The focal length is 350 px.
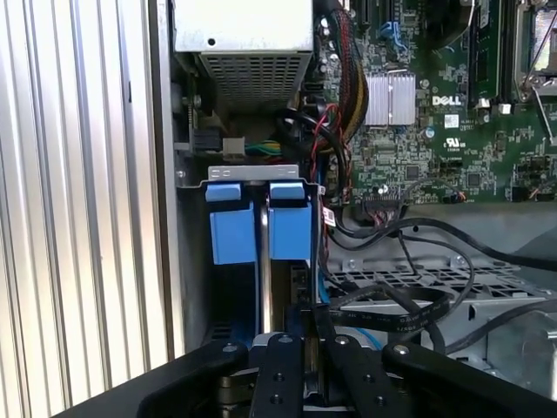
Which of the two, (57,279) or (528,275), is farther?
(57,279)

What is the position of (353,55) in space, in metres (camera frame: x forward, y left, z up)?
(0.231, -0.051, 0.107)

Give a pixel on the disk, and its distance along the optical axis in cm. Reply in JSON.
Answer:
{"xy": [263, 288], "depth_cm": 18.1}

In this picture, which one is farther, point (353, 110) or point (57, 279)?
point (57, 279)

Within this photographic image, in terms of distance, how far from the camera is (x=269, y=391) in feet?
0.264

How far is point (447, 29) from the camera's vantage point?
251mm

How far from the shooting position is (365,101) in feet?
0.788

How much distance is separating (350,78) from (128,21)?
21.3 cm

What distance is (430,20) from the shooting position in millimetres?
274

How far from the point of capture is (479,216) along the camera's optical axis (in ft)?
1.099

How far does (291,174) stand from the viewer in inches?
6.70

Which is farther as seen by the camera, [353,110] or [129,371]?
[129,371]

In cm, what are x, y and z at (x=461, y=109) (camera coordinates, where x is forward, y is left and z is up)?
(31.1, -16.7, 9.5)

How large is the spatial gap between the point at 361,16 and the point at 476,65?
110 mm

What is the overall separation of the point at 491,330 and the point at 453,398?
0.581 ft

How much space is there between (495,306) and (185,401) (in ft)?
0.762

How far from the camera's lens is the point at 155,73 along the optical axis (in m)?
0.150

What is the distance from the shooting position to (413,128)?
12.17 inches
